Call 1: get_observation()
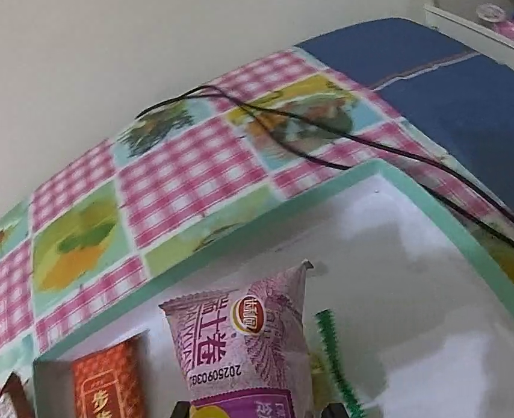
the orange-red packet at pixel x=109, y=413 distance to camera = 7.7 inches
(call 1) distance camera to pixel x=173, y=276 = 9.4 inches
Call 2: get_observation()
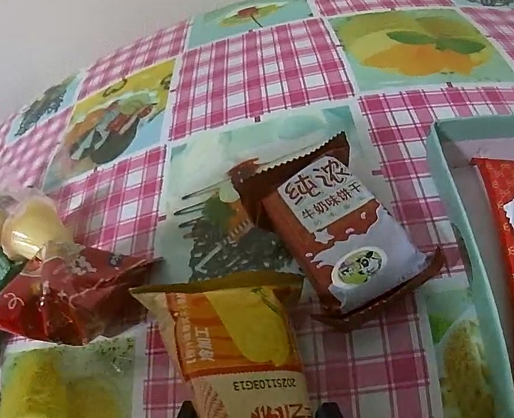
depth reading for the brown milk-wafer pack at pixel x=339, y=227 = 5.5 inches
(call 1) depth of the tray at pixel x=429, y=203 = 8.5 inches
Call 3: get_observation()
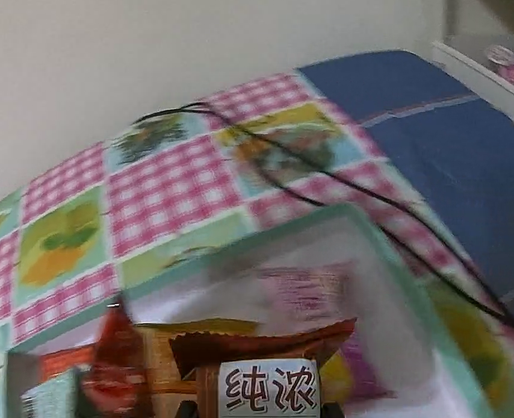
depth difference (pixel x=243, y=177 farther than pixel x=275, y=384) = 9.4 inches
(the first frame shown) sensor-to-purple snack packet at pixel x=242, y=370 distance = 4.0 inches
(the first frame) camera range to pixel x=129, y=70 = 16.4 inches
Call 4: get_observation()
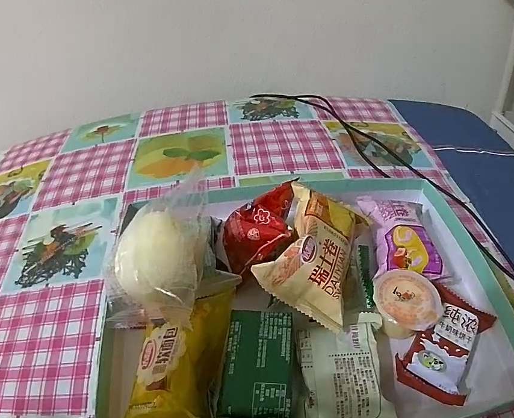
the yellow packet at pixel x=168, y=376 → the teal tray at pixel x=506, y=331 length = 9.6 inches
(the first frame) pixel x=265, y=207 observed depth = 11.3 inches
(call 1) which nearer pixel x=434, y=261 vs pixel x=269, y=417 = pixel x=269, y=417
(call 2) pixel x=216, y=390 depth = 3.7 inches
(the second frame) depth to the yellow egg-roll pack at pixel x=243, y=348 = 4.2 inches
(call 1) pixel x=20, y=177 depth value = 16.5 inches
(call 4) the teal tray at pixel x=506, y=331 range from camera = 8.8 inches
